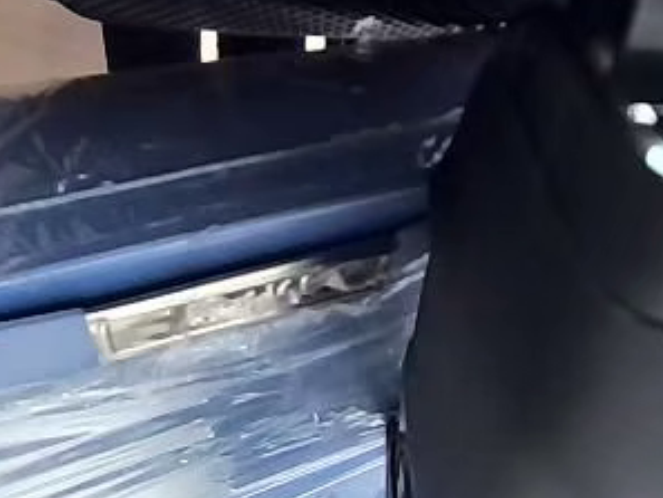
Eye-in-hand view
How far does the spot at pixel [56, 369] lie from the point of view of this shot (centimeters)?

around 6.6 centimetres

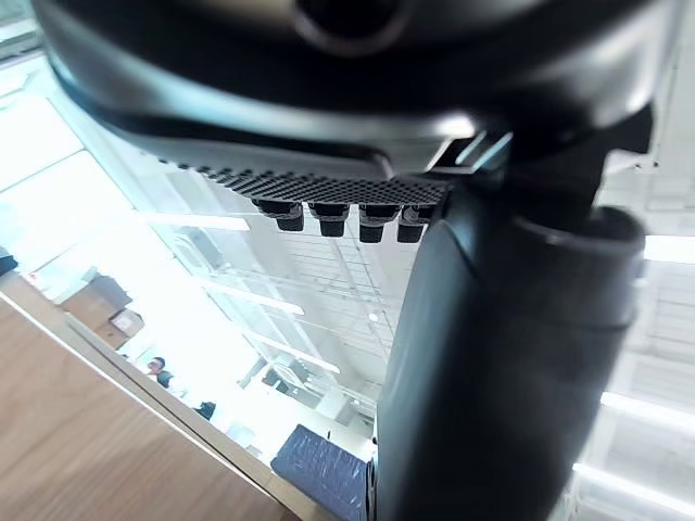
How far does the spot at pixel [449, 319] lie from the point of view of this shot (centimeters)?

around 4.9 centimetres

